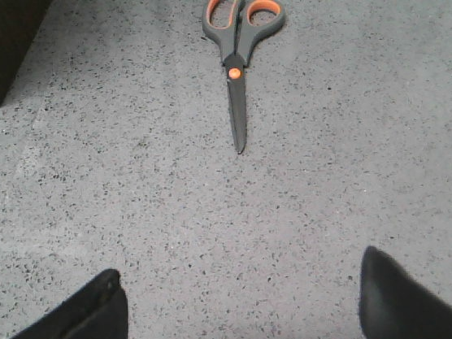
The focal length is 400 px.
Question: Determine the vertical component, in the gripper camera image, of the scissors's offset from the gripper's pointing line.
a. up by 6.8 cm
b. down by 6.8 cm
Answer: a

Question: How far sideways must you move the gripper to be aligned with the scissors?
Answer: Left by 0.6 cm.

Question: How far in front of the tool tip does the scissors sit along the gripper's pointing direction, ignoring sideways offset?
a. 29.5 cm
b. 13.8 cm
c. 136.2 cm
d. 63.4 cm
Answer: a

